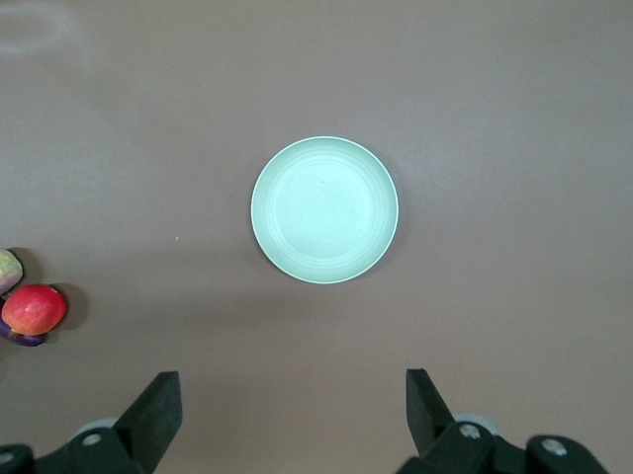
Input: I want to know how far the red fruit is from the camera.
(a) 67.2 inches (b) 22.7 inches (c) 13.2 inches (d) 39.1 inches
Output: b
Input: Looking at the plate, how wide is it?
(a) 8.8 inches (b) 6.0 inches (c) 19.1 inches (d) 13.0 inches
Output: a
